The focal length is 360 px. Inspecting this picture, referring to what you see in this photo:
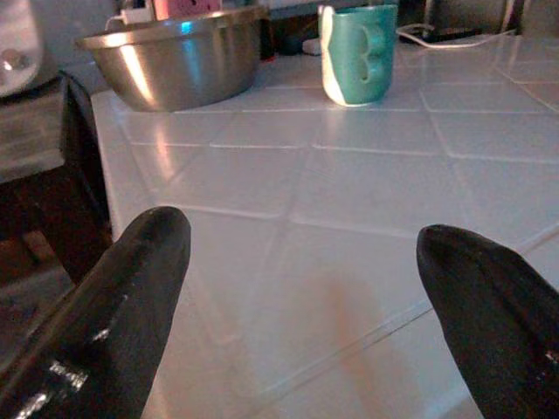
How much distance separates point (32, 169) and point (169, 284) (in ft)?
1.24

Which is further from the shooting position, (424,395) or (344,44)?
(344,44)

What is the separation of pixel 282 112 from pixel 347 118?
0.08 meters

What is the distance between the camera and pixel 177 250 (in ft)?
0.30

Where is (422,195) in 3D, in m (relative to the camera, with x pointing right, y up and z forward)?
(0.088, 0.011, 0.222)

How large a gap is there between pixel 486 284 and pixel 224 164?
0.25 m

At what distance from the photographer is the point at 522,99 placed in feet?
1.11

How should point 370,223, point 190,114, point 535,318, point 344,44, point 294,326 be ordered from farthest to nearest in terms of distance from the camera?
1. point 190,114
2. point 344,44
3. point 370,223
4. point 294,326
5. point 535,318

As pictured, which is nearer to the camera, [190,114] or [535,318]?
[535,318]

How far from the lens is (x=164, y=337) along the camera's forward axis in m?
0.08

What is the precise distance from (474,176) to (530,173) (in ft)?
0.12

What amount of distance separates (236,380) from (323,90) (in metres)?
0.37

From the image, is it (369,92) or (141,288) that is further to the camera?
(369,92)

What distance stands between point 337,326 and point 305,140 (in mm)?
198

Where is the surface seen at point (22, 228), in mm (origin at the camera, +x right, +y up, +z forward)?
(-301, -18, 404)

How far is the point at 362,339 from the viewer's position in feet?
0.46

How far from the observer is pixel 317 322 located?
15.1 centimetres

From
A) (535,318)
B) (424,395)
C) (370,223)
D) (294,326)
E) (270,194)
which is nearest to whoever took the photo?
(535,318)

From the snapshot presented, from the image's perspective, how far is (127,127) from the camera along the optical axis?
418 millimetres

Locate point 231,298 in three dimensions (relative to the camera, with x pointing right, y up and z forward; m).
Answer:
(-0.025, -0.041, 0.168)

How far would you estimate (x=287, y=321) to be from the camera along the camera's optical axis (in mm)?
153

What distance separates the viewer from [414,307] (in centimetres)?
15.1

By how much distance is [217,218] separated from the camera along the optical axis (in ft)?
0.74
